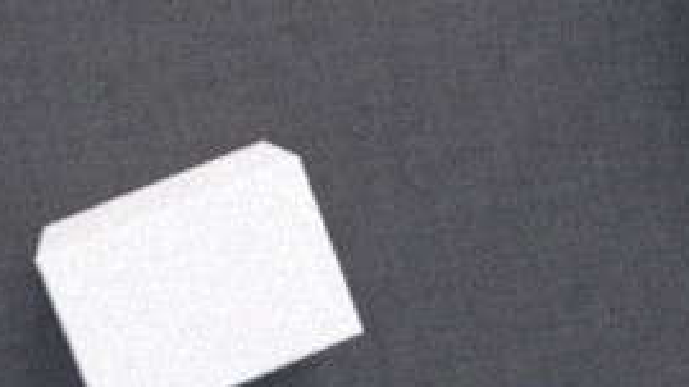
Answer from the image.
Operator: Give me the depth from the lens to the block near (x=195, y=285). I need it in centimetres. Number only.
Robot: 21
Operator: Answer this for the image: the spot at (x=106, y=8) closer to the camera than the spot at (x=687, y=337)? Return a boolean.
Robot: True
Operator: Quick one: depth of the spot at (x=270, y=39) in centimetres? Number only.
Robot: 25
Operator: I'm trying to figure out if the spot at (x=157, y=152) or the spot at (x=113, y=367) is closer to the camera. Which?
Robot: spot at (x=113, y=367)
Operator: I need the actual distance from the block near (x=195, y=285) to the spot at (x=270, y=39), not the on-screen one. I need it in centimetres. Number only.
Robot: 7
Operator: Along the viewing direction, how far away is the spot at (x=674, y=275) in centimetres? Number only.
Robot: 29
